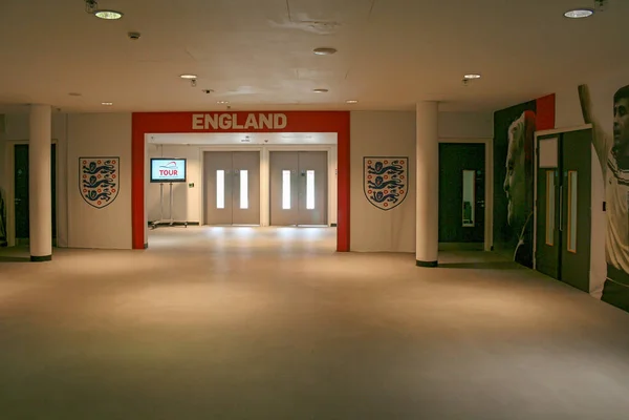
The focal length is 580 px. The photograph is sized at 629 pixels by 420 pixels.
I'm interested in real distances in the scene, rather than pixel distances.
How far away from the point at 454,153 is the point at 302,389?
8023 millimetres

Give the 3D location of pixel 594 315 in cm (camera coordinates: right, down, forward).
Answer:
(293, 110, 603)

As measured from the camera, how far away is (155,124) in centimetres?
1111

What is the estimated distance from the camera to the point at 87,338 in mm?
5090

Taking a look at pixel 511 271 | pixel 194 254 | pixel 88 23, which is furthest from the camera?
pixel 194 254

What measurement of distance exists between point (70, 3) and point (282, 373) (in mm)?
3107

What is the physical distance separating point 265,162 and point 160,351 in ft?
39.8

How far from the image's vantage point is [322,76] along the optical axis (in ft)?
23.6

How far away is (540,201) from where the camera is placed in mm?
8586

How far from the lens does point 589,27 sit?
4.80 meters

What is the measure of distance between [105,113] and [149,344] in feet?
24.8

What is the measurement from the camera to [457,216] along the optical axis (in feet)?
36.6

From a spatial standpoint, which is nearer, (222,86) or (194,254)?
(222,86)

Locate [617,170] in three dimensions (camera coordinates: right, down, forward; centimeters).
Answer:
(343, -44, 652)

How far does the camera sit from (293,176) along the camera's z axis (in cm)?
1673

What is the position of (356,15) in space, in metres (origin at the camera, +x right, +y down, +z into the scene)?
(0.33, -1.53, 4.54)

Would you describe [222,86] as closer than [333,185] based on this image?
Yes

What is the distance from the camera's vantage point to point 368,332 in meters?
5.32

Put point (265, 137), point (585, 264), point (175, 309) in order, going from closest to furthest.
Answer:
point (175, 309) → point (585, 264) → point (265, 137)

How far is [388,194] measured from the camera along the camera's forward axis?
35.7 ft

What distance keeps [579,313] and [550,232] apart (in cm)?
236

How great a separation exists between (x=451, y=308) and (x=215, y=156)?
11754 millimetres

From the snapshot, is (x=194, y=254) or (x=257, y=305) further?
(x=194, y=254)
